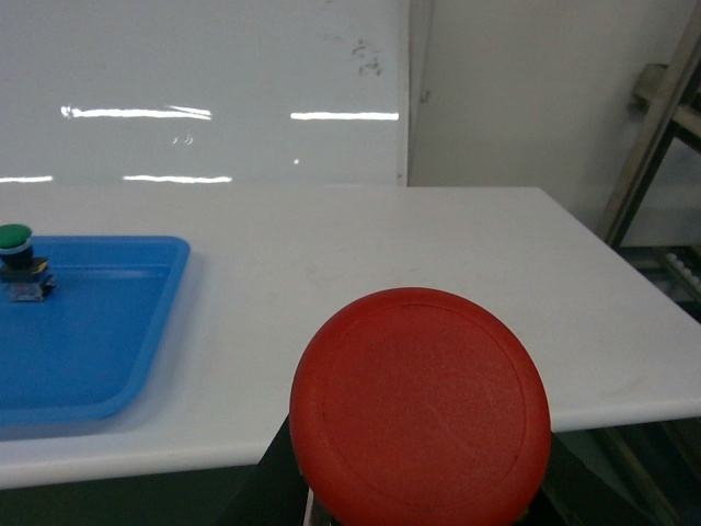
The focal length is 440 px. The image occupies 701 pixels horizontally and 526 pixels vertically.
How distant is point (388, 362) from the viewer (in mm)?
66

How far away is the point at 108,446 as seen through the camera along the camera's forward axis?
34.2 centimetres

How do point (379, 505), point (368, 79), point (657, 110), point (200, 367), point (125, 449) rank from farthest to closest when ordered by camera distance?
point (657, 110), point (368, 79), point (200, 367), point (125, 449), point (379, 505)

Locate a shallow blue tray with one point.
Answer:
(108, 352)

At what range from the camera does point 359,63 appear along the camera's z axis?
0.738m

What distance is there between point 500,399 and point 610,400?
43.9 cm

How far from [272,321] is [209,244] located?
0.176m

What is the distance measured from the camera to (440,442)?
0.062 meters

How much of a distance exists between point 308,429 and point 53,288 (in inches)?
20.82

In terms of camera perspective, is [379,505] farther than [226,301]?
No

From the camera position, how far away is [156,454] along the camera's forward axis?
0.341 metres

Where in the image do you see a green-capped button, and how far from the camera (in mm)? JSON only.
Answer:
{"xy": [16, 256], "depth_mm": 428}

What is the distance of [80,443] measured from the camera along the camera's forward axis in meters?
0.342

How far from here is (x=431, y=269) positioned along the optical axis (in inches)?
22.95

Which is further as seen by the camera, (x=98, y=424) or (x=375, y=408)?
(x=98, y=424)

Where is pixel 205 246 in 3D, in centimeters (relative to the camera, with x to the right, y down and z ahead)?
(-20.6, -3.9, 57.9)

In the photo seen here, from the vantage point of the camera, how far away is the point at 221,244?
58.6cm

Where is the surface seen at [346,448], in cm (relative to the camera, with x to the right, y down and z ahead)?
(-0.2, 2.4, 6.1)
